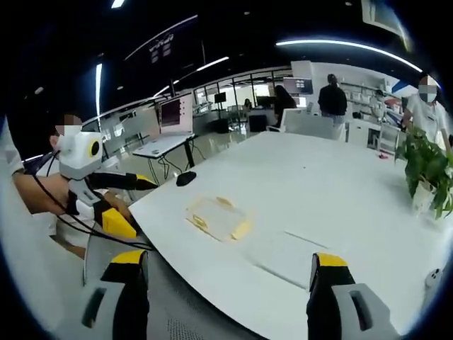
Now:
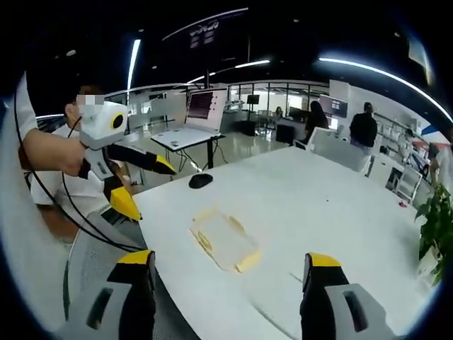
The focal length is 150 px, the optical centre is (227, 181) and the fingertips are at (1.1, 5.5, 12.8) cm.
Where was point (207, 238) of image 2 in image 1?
[201, 218]
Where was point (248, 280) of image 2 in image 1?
[245, 244]
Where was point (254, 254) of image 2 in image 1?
[244, 222]
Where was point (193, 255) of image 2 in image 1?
[192, 236]
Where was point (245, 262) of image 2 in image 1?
[238, 230]
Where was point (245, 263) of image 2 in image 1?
[238, 231]
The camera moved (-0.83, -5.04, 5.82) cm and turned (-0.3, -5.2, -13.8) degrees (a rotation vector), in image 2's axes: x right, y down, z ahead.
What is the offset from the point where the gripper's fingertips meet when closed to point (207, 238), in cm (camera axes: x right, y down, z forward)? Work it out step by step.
Match in image 1: (201, 218)
Lens distortion: small
With the camera's turn undone = (201, 218) rotated by (0.3, 5.2, 13.8) degrees = (207, 211)
Shift in y = 211 − 238 = -27 px
Pixels from centre = 211 − 181 = 30 px
Depth = (focal length × move down − pixels from centre × move ahead) ÷ shift = (150 × (-5.04) − 30 × 5.82) ÷ (-27) = (-756 − 174.6) ÷ (-27) = -930.6 ÷ (-27) = 34.5 cm
Right of the camera ≈ -5.0 cm
Down from the camera ≈ 13.9 cm
From the fingertips = (right, down, depth) − fingertips = (-5.0, 13.9, 34.5) − (1.1, 5.5, 12.8) = (-6.1, 8.4, 21.7) cm
If I closed now, would that point be between the fingertips? no
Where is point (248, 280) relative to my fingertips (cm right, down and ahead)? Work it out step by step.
Match in image 1: (245, 244)
Lens distortion: too large to triangulate
Estimated depth ≈ 25.3 cm
Right of the camera ≈ 4.3 cm
Down from the camera ≈ 20.0 cm
From the fingertips = (right, down, depth) − fingertips = (4.3, 20.0, 25.3) − (1.1, 5.5, 12.8) = (3.2, 14.5, 12.5) cm
If I closed now, would that point be between the fingertips? no
